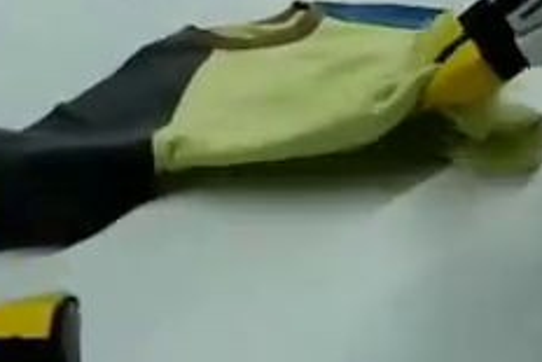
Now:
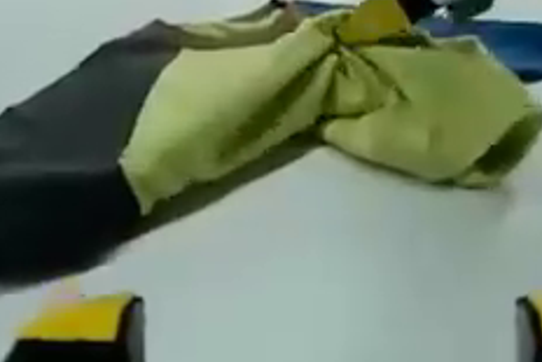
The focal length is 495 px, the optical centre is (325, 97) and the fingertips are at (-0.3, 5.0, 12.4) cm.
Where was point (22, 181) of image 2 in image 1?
[72, 165]
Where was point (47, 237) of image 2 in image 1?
[94, 215]
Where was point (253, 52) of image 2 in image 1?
[280, 51]
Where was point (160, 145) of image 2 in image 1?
[197, 137]
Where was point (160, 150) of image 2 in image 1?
[197, 141]
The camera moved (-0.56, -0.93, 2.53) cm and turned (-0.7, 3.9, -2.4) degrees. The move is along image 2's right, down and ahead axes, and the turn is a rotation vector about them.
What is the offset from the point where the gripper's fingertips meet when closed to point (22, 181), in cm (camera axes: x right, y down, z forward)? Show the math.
In image 1: (72, 165)
Lens distortion: too large to triangulate
Depth by eye ≈ 19.0 cm
Right of the camera ≈ -13.6 cm
Down from the camera ≈ 3.8 cm
Offset = (right, down, depth) - fingertips = (-13.6, 3.8, 19.0) - (-0.3, 5.0, 12.4) = (-13.3, -1.2, 6.6) cm
Between the fingers? no
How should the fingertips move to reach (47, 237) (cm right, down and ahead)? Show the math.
In image 1: (94, 215)
Lens distortion: too large to triangulate
Depth by eye ≈ 18.3 cm
Right of the camera ≈ -12.0 cm
Down from the camera ≈ 6.0 cm
Offset = (right, down, depth) - fingertips = (-12.0, 6.0, 18.3) - (-0.3, 5.0, 12.4) = (-11.7, 1.0, 5.9) cm
Between the fingers? no
